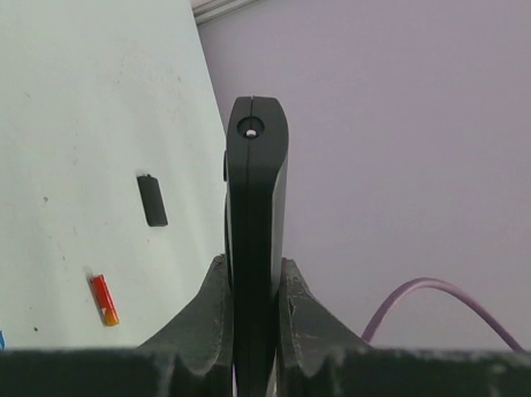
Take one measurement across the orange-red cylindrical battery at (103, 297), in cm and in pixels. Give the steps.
True span ≈ 4.2 cm
Edges: (96, 276), (112, 325)
Span in the image = √((112 − 96)² + (325 − 276)²) = 52 px
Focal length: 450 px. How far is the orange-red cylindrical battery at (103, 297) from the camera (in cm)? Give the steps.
Distance from the camera = focal length × true span ÷ span in the image = 450 × 4.2 ÷ 52 = 36.3 cm
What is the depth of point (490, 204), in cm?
80.1
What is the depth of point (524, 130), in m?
0.788
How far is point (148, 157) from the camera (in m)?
0.525
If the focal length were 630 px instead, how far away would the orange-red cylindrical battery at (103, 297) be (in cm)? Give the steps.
Distance from the camera = focal length × true span ÷ span in the image = 630 × 4.2 ÷ 52 = 50.9 cm
